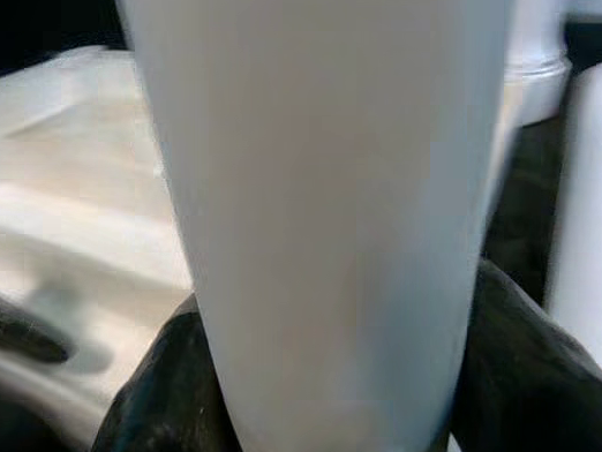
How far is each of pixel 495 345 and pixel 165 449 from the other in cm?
4.3

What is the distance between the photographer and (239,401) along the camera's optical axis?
0.062 m

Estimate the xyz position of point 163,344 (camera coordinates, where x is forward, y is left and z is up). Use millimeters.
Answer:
(65, 20, -17)

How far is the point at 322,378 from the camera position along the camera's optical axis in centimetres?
5.6

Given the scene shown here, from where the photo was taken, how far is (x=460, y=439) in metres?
0.068

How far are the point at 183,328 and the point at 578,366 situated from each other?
2.04 inches

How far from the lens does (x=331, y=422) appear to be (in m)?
0.059

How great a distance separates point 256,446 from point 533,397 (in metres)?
0.036

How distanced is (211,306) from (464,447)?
0.042 m

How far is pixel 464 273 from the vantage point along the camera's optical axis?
0.190 feet

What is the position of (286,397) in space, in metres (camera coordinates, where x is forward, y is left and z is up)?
(0.058, 0.002, -0.021)

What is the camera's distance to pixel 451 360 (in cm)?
6.1

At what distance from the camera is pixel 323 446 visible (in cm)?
6.1

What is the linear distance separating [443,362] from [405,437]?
0.011 m

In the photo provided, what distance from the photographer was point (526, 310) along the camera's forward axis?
2.53 inches

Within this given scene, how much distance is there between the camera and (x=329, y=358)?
0.055 metres

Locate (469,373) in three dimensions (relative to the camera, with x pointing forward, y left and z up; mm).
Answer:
(63, -22, -20)

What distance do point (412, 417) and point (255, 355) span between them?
0.022 metres
